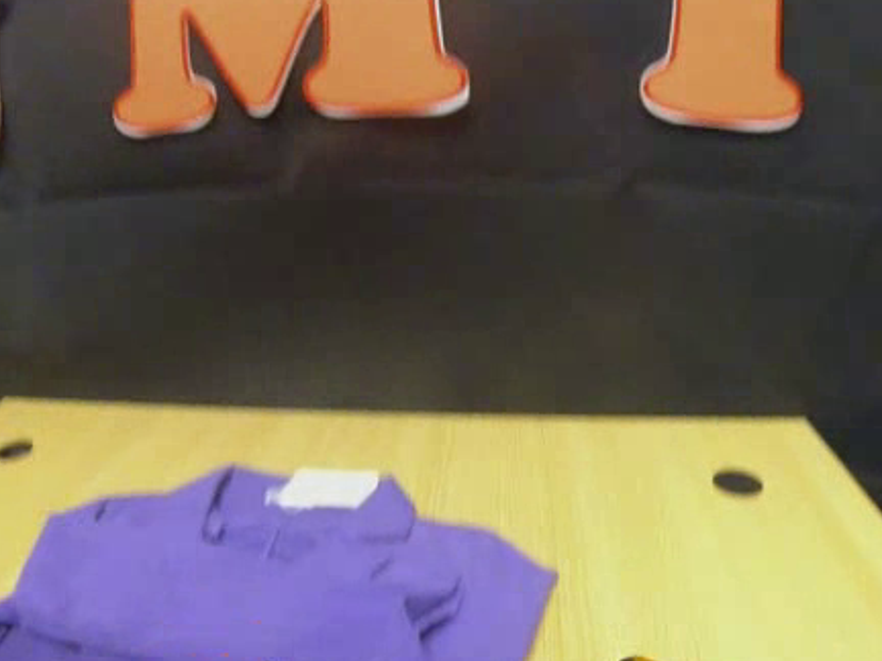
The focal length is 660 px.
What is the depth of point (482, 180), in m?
0.576
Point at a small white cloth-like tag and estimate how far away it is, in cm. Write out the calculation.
Position in the image: (319, 488)
Edge pixels: (274, 489), (374, 489)
Span in the image = 374 - 274 = 100 px
Actual span ≈ 9.8 cm
Depth = focal length · actual span / span in the image = 660 · 9.8 / 100 = 64.7 cm
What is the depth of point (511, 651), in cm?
40.3
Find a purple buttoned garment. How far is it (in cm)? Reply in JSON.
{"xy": [203, 580], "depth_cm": 46.0}
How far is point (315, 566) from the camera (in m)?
0.509
